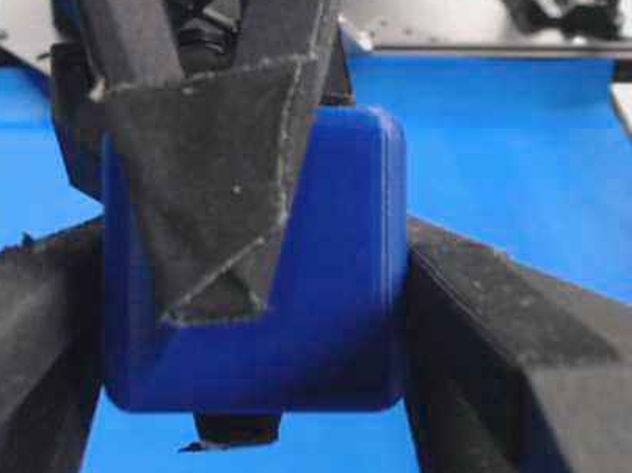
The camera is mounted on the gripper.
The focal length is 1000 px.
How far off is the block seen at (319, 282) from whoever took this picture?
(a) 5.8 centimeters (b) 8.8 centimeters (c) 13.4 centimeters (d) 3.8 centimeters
c
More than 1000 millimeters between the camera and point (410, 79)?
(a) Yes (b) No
b
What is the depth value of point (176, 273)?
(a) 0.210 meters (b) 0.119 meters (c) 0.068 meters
b
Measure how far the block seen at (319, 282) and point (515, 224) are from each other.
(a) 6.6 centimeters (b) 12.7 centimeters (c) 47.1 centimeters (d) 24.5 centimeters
c
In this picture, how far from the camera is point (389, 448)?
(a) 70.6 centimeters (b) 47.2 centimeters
b
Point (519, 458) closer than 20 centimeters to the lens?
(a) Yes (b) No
a
